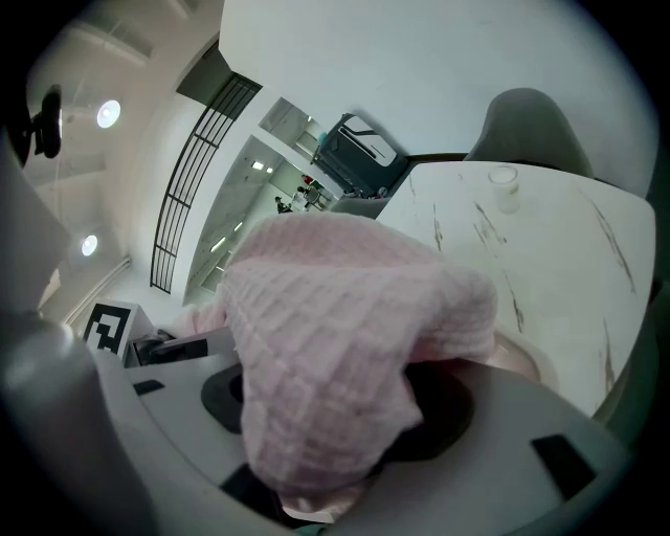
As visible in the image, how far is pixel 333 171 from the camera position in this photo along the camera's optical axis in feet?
7.650

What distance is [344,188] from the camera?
285.9 cm

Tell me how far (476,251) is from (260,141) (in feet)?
14.521

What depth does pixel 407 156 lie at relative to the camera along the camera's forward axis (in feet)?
5.868

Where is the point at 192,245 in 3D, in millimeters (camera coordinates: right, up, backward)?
(-3592, 519, -3193)

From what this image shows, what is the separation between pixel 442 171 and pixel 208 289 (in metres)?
6.063

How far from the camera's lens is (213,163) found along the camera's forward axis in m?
2.506

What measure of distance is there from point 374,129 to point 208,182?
3.394 metres

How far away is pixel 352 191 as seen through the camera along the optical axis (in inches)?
106.42

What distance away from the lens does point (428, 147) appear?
1354 mm

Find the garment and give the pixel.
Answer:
(335, 357)

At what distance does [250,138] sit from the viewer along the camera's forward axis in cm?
250.6

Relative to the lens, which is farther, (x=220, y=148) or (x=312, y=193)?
(x=312, y=193)

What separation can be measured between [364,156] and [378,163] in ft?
0.651

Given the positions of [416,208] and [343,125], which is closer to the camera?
[416,208]

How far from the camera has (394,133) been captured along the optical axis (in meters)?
1.516

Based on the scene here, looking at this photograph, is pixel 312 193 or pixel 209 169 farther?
pixel 312 193

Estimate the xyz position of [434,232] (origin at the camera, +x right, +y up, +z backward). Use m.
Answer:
(0.247, 0.081, -0.347)
